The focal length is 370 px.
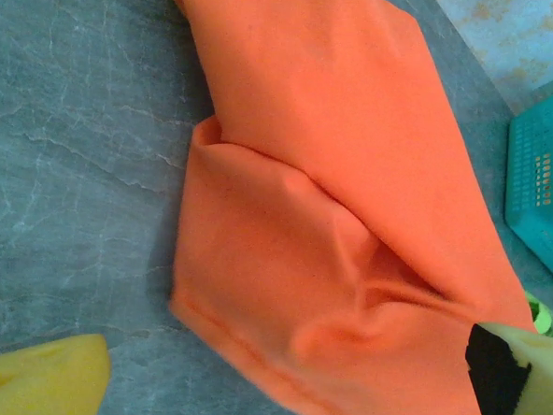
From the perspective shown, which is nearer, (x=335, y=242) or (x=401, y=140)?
(x=335, y=242)

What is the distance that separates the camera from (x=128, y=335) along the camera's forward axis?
195 mm

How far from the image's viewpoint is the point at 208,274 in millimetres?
197

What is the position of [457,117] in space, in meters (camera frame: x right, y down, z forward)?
(0.238, -0.118, 0.477)

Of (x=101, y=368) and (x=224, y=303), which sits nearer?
(x=101, y=368)

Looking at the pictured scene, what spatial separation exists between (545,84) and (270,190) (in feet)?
2.10

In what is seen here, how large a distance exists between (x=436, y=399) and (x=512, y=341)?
0.13 metres

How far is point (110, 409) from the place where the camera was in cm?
18.5

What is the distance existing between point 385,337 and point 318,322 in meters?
0.04

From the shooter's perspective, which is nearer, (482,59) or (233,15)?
(233,15)

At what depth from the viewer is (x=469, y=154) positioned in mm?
488

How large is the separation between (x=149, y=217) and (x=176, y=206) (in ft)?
0.06

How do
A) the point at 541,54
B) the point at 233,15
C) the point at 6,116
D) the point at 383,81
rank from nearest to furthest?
the point at 6,116
the point at 233,15
the point at 383,81
the point at 541,54

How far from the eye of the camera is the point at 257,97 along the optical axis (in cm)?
19.6

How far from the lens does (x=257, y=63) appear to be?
196 millimetres

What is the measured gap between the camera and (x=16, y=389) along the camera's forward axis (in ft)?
0.22

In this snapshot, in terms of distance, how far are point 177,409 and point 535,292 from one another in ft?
1.99

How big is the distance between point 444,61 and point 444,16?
71 mm

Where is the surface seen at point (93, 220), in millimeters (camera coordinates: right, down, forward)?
(-95, 7, 192)

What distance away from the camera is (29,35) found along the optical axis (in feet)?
0.60

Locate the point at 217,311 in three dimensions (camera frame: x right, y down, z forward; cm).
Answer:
(-3.2, 5.6, 19.6)

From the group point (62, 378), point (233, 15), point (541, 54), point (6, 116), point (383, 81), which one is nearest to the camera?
point (62, 378)

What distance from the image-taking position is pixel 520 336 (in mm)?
82
